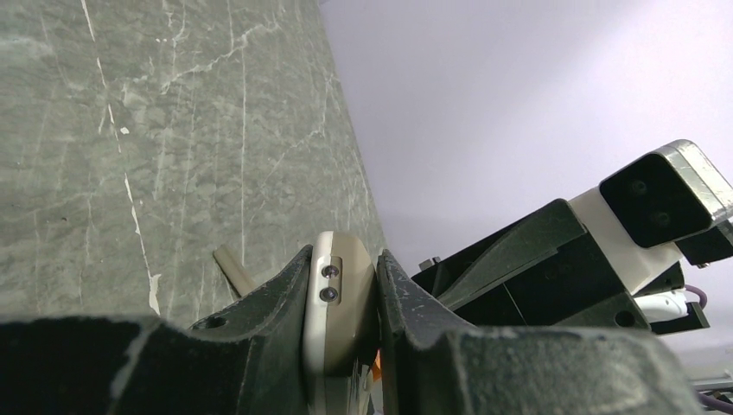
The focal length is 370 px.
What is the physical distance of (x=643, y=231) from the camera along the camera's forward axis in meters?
0.19

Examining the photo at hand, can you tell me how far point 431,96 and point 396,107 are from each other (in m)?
0.08

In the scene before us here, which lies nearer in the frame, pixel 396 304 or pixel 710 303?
pixel 396 304

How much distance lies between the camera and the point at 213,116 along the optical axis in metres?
0.41

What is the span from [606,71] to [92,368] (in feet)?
2.95

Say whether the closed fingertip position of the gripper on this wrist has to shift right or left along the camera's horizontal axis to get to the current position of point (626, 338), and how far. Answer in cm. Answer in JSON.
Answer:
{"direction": "right", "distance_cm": 3.0}

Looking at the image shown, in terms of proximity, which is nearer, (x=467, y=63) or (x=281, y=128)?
(x=281, y=128)

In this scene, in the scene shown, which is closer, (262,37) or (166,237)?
(166,237)

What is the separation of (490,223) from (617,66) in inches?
15.33

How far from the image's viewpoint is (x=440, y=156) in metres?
0.83

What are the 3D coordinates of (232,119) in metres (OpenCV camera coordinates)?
(-0.158, -0.108, 0.444)

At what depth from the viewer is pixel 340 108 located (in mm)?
817

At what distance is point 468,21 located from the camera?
2.659 feet

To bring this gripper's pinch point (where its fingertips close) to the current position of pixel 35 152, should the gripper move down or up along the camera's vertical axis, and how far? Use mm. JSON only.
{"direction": "up", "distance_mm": 54}

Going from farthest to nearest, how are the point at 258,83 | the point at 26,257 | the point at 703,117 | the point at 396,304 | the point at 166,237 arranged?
the point at 703,117
the point at 258,83
the point at 166,237
the point at 26,257
the point at 396,304

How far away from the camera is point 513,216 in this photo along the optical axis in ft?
2.58

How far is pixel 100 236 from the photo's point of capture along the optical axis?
10.25 inches

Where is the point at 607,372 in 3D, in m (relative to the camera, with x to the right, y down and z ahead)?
(0.021, 0.014, 0.032)

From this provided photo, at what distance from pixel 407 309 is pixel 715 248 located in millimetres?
175

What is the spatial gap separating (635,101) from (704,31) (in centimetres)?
15.5

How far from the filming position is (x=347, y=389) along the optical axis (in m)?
0.10

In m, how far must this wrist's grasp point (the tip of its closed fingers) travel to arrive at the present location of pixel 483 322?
0.10

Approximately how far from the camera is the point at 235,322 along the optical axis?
0.08 metres

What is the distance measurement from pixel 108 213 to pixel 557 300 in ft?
0.99

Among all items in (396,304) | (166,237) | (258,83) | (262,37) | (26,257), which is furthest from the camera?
(262,37)

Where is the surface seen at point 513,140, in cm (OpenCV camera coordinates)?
(31.1, -14.6, 78.4)

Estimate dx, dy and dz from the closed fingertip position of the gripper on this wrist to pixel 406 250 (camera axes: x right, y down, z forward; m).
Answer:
(0.101, 0.076, 0.714)
